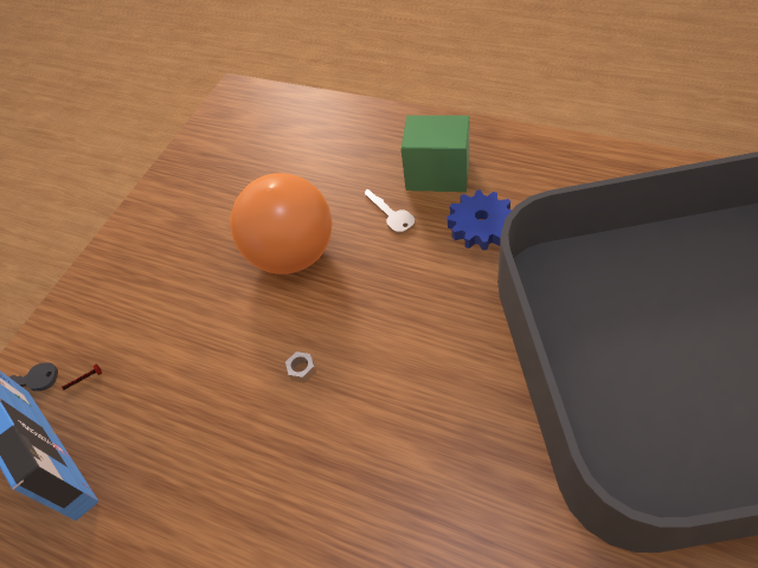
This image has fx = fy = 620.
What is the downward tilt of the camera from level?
54 degrees
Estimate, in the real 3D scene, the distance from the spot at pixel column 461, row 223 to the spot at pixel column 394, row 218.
4.9 cm
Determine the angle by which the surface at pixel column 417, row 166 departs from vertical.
0 degrees
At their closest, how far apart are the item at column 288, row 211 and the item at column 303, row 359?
5.5 cm
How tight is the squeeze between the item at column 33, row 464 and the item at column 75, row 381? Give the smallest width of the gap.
1.8 cm
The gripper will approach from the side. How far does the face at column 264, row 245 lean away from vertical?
25 degrees
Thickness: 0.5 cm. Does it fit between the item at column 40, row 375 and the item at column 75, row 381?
yes
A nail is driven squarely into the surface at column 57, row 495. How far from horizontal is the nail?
0 degrees
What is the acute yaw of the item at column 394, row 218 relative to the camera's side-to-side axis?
53 degrees
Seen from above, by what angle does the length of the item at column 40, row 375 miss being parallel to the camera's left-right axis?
6 degrees
